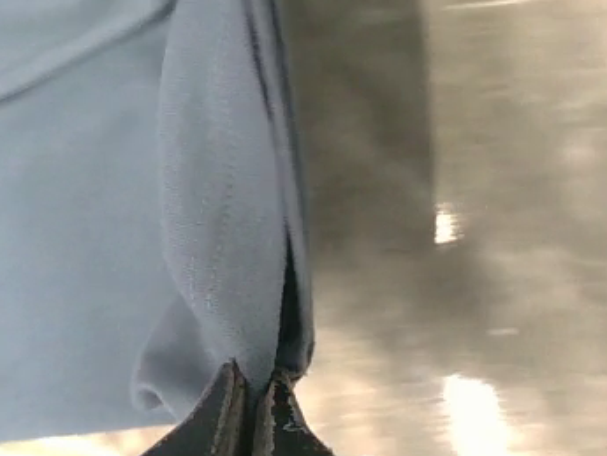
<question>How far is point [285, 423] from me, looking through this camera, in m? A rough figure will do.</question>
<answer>Around 0.11 m</answer>
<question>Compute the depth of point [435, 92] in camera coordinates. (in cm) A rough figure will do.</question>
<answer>Around 19 cm</answer>
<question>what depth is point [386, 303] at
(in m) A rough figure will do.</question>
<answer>Around 0.20 m</answer>
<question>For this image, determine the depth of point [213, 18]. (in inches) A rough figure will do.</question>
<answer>Around 7 in</answer>
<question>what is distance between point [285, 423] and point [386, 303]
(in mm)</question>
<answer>Around 98 mm</answer>
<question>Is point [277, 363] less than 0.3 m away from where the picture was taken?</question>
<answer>Yes</answer>
